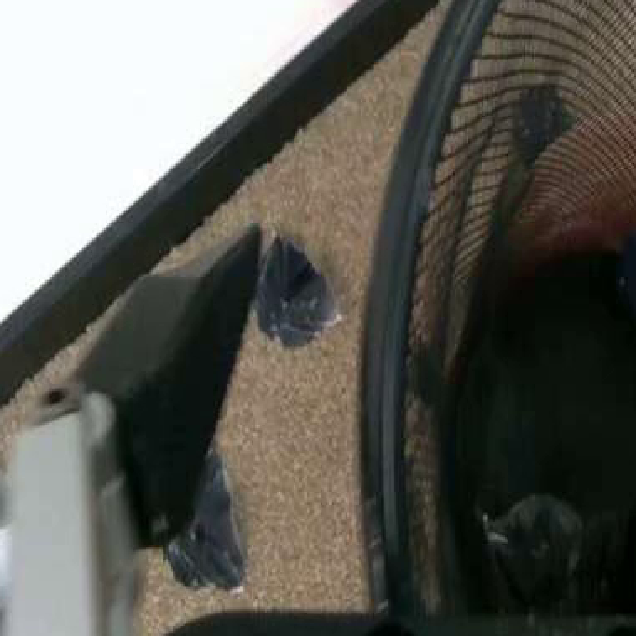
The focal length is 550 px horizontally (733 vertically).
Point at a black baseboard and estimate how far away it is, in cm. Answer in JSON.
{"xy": [160, 220], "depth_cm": 35.1}
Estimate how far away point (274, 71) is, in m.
0.34
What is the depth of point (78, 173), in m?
0.29
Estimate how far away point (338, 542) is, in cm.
33.1
